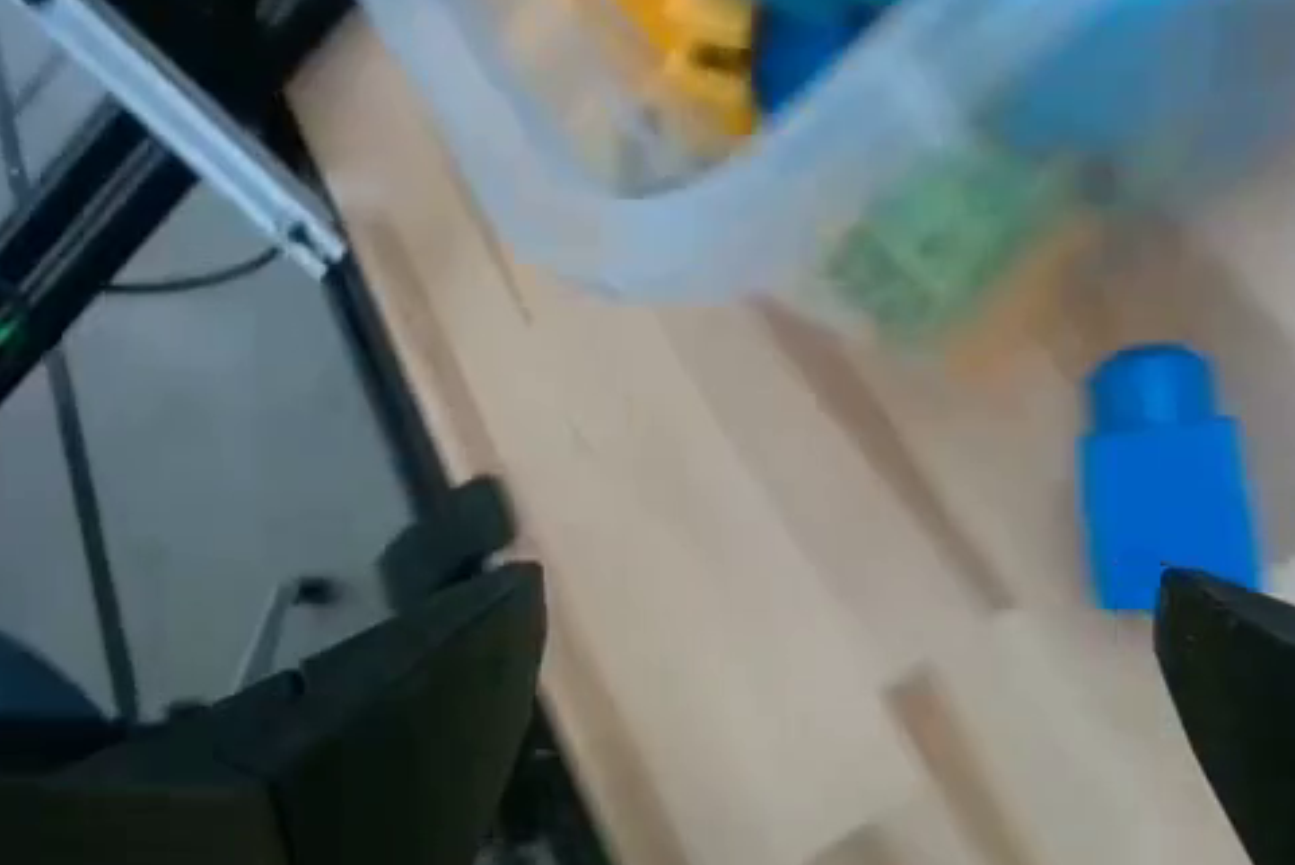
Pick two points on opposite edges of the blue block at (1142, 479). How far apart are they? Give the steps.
True size: about 3.2 cm
Edges: (1083, 489), (1242, 463)
Apparent size = sqrt((1242 - 1083)^2 + (489 - 463)^2) = 161 px
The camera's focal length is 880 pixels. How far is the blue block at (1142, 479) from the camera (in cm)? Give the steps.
Distance from the camera = focal length * true size / apparent size = 880 * 3.2 / 161 = 17.5 cm
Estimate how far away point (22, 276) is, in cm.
45.9
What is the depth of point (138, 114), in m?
0.34
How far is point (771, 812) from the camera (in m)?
0.24
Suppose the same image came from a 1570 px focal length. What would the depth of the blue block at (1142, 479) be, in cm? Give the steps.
Distance from the camera = focal length * true size / apparent size = 1570 * 3.2 / 161 = 31.2 cm
